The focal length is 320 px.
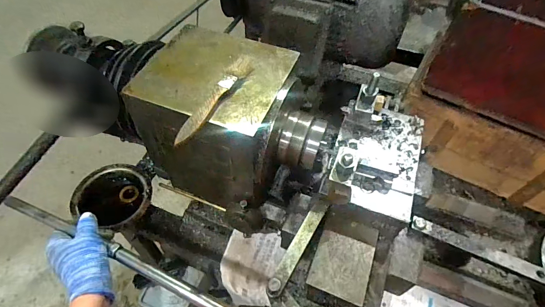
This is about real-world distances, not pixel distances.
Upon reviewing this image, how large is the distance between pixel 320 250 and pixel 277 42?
1.295 ft

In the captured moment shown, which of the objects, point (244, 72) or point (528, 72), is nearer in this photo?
point (244, 72)

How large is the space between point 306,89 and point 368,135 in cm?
24.2

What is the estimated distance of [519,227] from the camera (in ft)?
1.568

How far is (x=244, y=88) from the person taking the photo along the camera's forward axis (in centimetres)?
37.9

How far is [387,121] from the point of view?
0.486 meters

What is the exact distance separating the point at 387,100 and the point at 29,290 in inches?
60.63

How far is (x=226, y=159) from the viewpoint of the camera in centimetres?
39.7

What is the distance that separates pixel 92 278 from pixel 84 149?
137.3 cm

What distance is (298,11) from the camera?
561 millimetres

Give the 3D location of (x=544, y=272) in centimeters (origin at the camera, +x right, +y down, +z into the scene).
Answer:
(33.0, 14.4, 40.9)

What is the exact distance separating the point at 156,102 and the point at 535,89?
522 millimetres

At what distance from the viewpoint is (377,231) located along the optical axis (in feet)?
1.406

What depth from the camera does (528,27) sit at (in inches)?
16.91

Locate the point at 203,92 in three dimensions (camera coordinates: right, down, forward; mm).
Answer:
(-81, -71, 374)

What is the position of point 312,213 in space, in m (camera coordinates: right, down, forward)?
(0.051, 0.078, 0.420)

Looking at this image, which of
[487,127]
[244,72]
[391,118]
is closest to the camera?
[244,72]

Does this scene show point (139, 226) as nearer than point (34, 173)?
Yes

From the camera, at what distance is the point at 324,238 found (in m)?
0.423

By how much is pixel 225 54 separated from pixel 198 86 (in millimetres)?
65

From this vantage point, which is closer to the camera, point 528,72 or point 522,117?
point 528,72

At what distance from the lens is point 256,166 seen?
0.383 m

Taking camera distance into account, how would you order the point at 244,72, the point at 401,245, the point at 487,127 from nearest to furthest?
the point at 244,72
the point at 401,245
the point at 487,127
